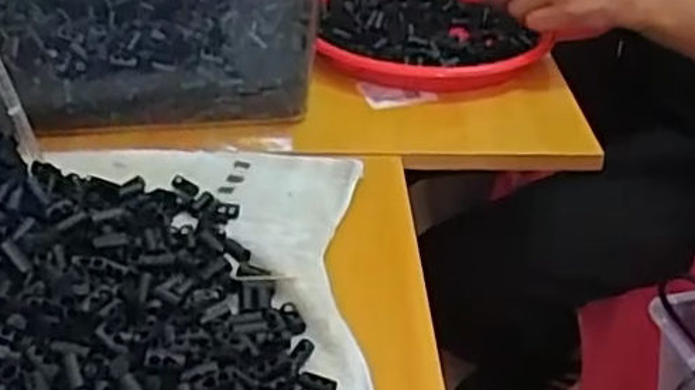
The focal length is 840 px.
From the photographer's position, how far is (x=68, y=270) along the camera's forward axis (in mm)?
436

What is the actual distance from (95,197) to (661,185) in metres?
0.51

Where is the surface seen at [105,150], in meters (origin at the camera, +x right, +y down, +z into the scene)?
(-0.168, -0.032, 0.597)

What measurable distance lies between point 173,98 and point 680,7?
435mm

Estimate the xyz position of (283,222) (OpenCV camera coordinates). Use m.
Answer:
(-0.040, 0.017, 0.539)

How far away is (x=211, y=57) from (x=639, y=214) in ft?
1.34

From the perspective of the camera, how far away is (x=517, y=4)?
27.40 inches

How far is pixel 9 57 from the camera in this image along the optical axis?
0.62 m

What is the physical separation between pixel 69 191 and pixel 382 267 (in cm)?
25.0

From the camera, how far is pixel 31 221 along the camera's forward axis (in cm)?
44.5

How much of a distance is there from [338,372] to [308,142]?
31.9 cm

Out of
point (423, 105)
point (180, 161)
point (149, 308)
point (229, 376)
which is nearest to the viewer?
point (229, 376)

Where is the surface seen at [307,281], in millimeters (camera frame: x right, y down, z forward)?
(-22, 48, 473)

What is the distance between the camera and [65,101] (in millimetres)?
613

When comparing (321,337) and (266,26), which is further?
(266,26)

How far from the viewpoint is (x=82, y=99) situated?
618 millimetres

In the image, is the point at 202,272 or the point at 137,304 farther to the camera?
the point at 202,272

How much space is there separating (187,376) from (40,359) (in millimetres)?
64

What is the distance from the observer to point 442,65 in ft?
2.23

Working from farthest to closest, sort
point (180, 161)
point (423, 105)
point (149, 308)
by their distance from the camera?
point (423, 105) > point (180, 161) > point (149, 308)

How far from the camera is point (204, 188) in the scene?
56.8 cm

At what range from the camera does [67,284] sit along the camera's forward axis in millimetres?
423

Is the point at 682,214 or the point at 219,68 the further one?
the point at 682,214
